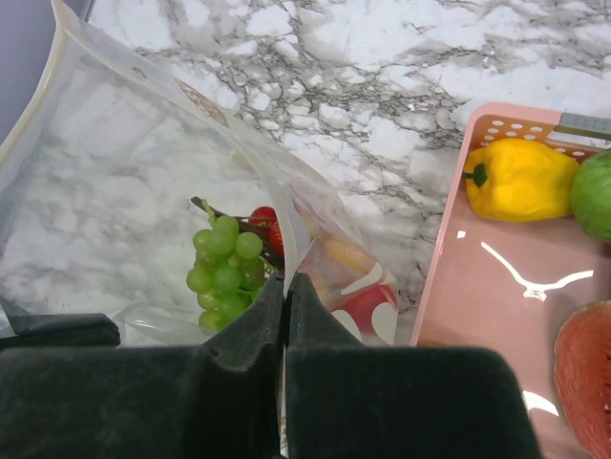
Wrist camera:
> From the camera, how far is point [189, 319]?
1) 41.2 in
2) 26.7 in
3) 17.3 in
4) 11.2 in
3)
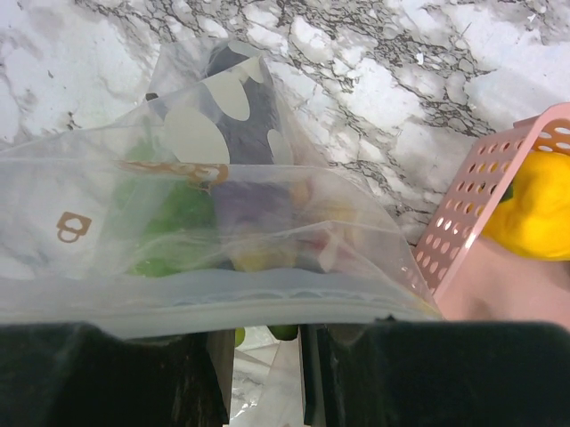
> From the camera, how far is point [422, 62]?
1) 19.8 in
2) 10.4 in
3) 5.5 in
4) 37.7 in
2)
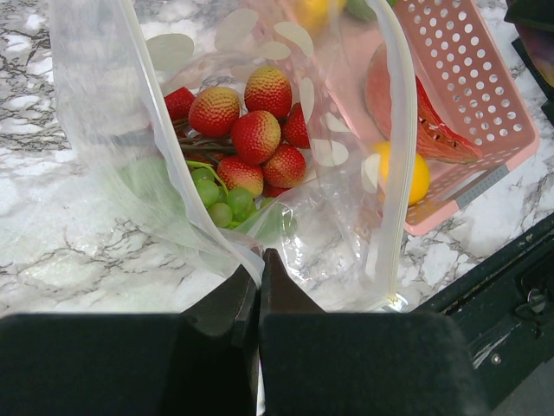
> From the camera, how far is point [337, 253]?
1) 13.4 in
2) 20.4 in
1)
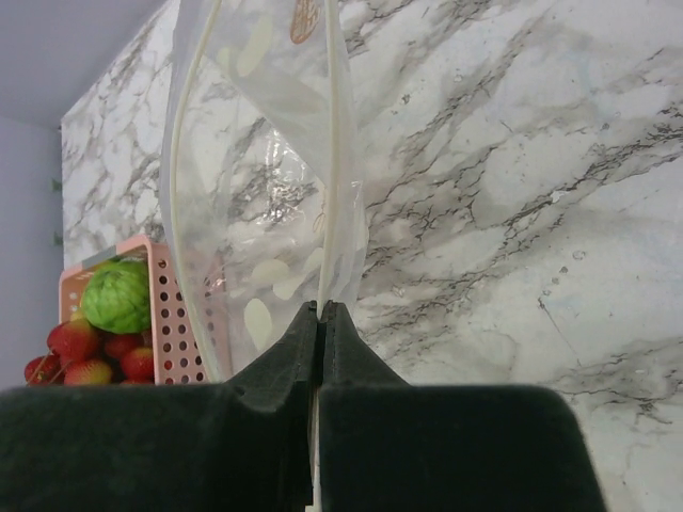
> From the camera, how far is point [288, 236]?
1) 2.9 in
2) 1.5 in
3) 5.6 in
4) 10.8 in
4)
